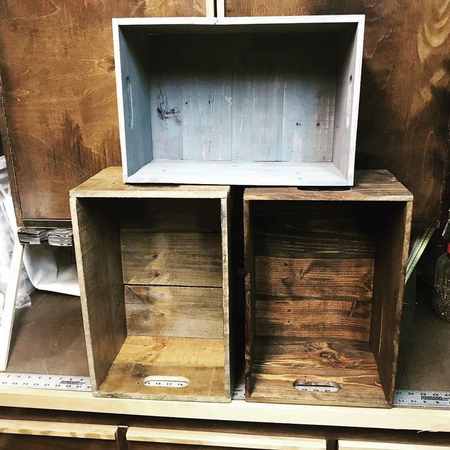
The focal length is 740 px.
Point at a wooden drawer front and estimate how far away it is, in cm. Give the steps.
Location: (214, 439)
Opposite edges: (126, 438), (324, 443)
Apparent size = sqrt((324 - 126)^2 + (443 - 438)^2) = 198 px
Real size ≈ 40.8 cm
Depth = focal length * real size / apparent size = 740 * 40.8 / 198 = 152.5 cm
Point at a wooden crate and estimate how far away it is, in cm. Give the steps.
Location: (239, 99)
Opposite edges: (118, 99), (358, 98)
Apparent size = sqrt((358 - 118)^2 + (99 - 98)^2) = 240 px
Real size ≈ 51.3 cm
Depth = focal length * real size / apparent size = 740 * 51.3 / 240 = 158.2 cm
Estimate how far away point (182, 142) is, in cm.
163.6
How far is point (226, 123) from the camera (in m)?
1.611
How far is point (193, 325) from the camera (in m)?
1.740
